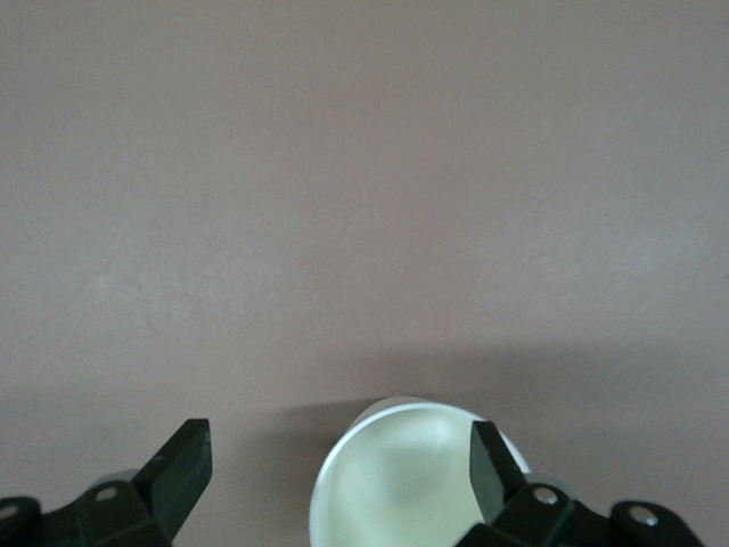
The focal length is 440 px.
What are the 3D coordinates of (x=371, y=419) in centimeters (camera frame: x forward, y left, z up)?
(18.3, -0.2, -5.9)

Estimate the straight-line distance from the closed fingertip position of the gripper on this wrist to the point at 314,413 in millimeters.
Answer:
65

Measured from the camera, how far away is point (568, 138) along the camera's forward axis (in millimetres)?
250

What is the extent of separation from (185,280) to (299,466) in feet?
0.369

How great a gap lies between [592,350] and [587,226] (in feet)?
0.224

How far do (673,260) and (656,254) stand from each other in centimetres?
1.0

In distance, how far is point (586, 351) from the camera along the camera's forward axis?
237 mm

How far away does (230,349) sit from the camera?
0.748 ft

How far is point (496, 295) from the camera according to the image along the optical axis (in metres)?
0.238

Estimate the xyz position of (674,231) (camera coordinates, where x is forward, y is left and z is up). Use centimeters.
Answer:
(24.7, -17.3, 2.6)

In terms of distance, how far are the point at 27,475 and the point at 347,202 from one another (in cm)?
21.1

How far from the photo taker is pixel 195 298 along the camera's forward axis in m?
0.230

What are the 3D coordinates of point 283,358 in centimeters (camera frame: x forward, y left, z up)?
(22.9, 4.4, -4.1)

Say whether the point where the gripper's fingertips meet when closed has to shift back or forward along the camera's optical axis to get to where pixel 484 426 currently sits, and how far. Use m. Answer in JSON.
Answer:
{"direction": "back", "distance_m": 0.021}

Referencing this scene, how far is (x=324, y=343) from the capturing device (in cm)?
23.1

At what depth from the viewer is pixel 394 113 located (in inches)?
9.71

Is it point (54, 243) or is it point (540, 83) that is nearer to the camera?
point (54, 243)

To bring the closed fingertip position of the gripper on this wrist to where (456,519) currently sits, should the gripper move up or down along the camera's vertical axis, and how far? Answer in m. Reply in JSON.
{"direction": "down", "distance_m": 0.056}

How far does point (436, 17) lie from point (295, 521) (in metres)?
0.286

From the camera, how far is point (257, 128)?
242mm

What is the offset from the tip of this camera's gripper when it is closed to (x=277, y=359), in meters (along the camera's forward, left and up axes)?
(0.064, 0.037, 0.020)

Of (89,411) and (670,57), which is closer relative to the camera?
(89,411)

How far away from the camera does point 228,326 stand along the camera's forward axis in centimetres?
22.9

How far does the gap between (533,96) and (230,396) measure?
0.771ft

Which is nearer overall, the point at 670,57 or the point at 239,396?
the point at 239,396
